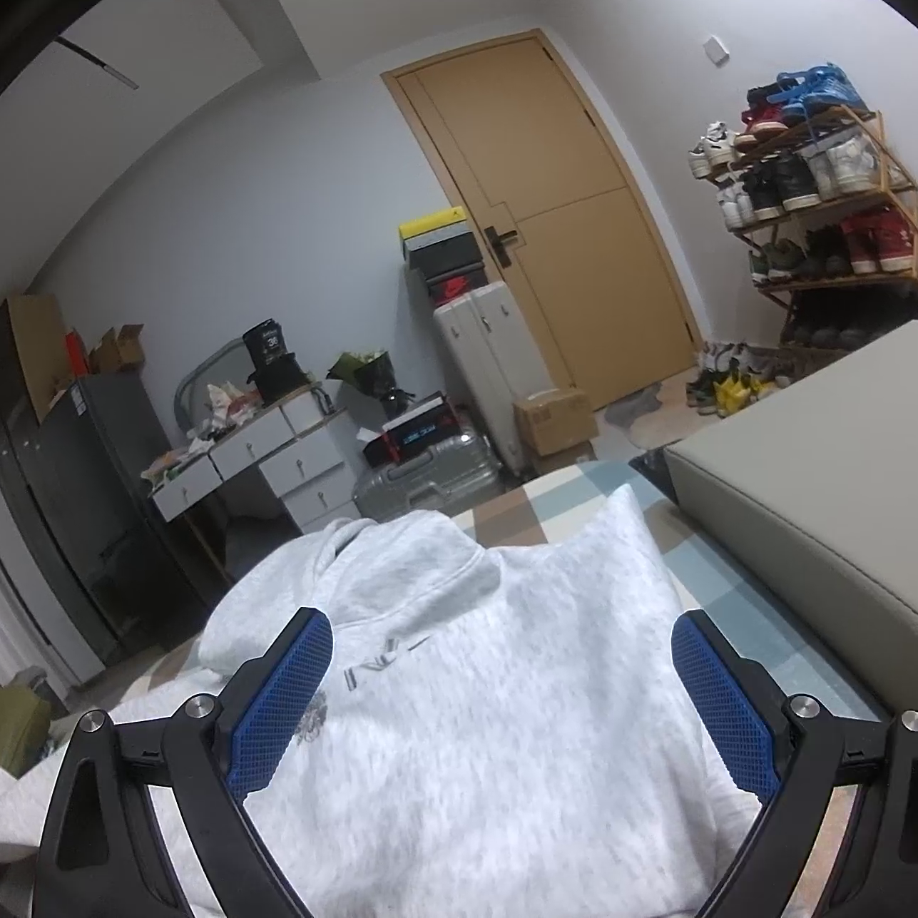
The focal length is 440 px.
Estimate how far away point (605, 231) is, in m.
1.95
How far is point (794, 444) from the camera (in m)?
0.23
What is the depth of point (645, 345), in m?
2.15
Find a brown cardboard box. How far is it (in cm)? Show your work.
Position in the image: (555, 420)
Edge pixels: (546, 391), (563, 450)
Size in the image = sqrt((563 - 546)^2 + (450 - 391)^2) = 61 px
Real size ≈ 19.5 cm
Depth = focal length * real size / size in the image = 440 * 19.5 / 61 = 140.7 cm
